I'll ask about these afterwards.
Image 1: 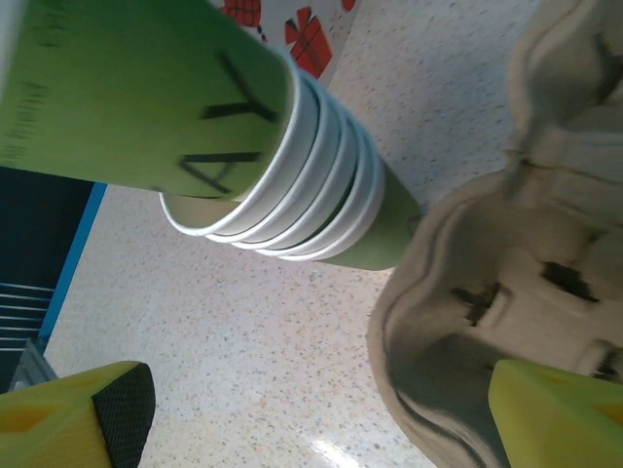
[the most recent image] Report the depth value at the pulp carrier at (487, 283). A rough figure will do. 16 centimeters
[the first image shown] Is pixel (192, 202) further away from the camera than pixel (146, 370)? yes
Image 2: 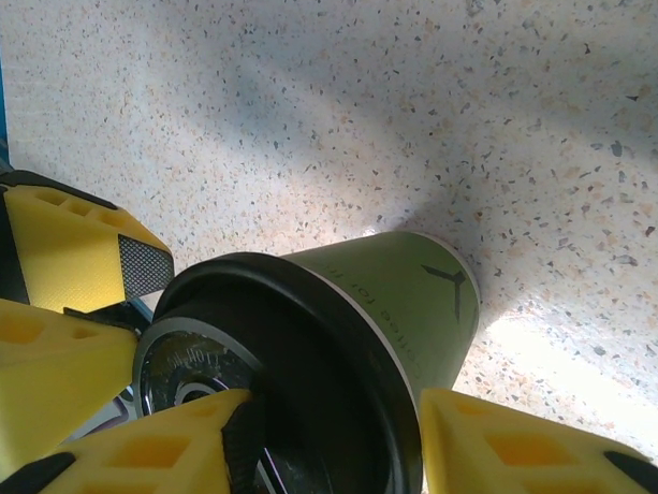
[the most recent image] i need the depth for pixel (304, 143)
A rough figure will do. 22 centimeters
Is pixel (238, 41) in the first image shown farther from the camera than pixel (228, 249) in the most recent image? no
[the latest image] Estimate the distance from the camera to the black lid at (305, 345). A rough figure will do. 9 centimeters
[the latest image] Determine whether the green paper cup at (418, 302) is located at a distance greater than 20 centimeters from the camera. no
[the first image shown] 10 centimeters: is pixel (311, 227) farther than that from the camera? yes
